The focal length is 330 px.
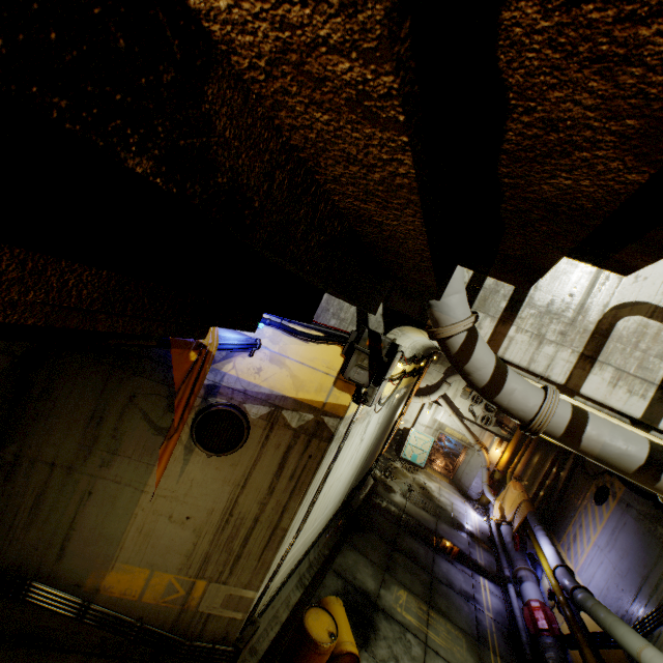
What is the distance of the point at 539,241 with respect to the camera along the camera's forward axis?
1218mm

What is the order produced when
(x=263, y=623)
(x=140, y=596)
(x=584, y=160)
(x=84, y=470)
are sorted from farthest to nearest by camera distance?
(x=263, y=623)
(x=140, y=596)
(x=84, y=470)
(x=584, y=160)

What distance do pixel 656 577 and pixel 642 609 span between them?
0.91 meters

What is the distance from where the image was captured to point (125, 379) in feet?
14.9

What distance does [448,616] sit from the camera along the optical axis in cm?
994

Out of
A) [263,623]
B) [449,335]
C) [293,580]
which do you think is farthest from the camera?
[293,580]

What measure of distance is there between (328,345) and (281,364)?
2.52 feet

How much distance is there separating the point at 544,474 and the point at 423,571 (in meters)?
10.6

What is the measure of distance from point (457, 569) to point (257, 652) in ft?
29.2

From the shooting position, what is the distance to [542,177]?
87 cm

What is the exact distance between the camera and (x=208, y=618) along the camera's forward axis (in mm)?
5449

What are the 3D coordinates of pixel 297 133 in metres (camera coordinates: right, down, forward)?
(-0.07, -0.42, 0.70)

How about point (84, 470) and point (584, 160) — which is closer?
point (584, 160)

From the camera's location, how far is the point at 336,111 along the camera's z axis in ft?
1.83

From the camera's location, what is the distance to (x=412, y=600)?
9922 millimetres

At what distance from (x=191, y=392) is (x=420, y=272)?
130 inches

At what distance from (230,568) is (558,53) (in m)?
6.76

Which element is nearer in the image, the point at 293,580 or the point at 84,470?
the point at 84,470

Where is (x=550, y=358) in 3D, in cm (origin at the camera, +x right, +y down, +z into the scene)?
(286, 36, 433)

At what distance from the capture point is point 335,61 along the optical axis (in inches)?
17.5

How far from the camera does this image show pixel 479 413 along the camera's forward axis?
20.9m

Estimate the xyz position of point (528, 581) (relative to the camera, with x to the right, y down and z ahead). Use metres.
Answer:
(7.43, 9.42, 12.48)

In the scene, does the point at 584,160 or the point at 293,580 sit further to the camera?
the point at 293,580
